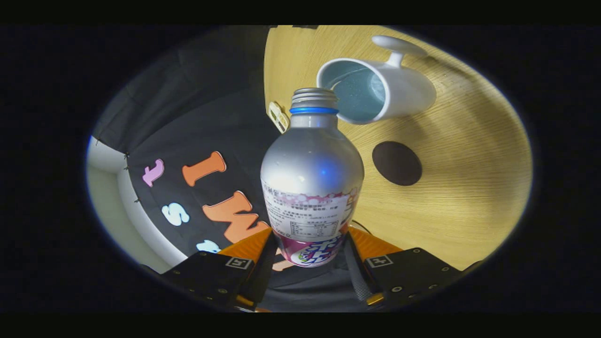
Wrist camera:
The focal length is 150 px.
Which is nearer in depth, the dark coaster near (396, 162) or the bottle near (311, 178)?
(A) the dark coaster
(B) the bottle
(B) the bottle
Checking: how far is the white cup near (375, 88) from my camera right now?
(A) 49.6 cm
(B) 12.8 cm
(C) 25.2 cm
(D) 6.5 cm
(B) 12.8 cm
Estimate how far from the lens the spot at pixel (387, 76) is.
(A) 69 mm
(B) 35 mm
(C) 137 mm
(A) 69 mm
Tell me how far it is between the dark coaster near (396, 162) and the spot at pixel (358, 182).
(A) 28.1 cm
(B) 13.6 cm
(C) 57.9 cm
(B) 13.6 cm
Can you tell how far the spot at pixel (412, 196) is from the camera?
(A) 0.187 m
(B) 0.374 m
(A) 0.187 m
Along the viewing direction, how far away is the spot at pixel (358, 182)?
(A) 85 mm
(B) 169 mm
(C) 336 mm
(A) 85 mm
